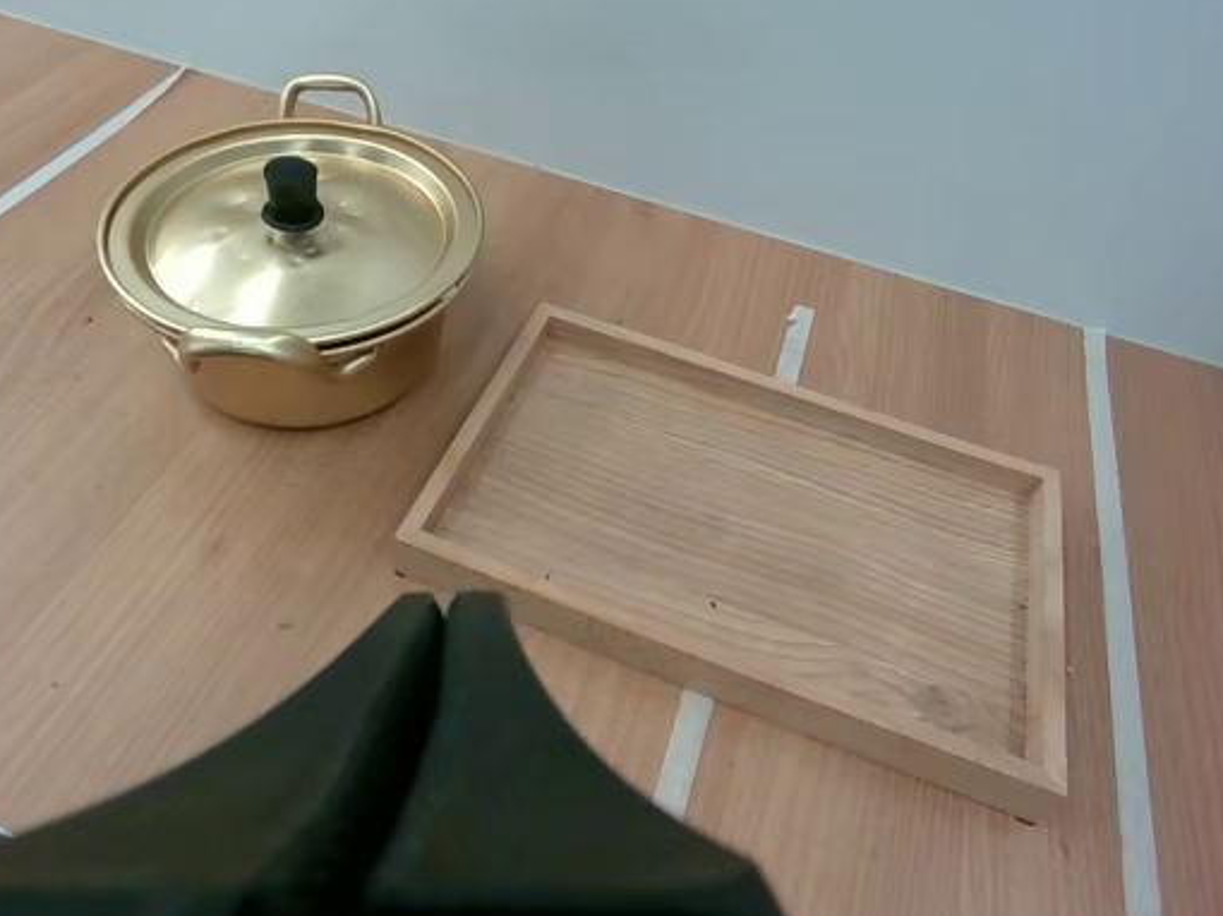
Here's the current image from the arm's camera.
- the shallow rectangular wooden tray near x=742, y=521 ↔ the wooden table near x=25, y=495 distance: 0.310 m
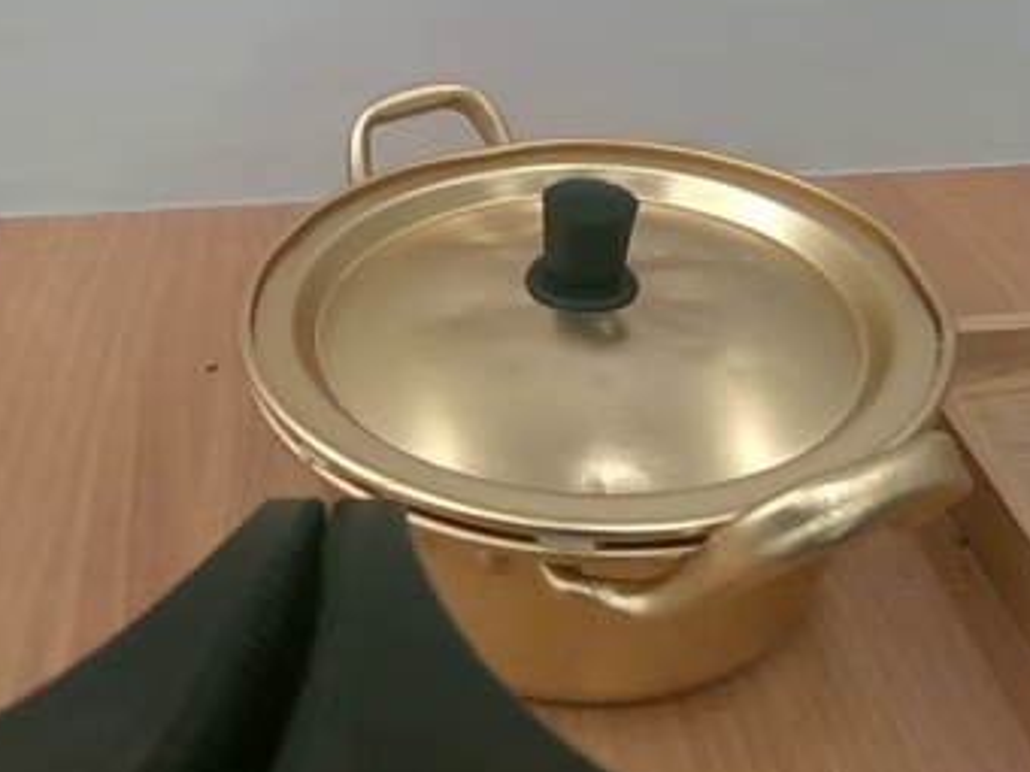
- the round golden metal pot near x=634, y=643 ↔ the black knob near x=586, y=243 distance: 0.089 m
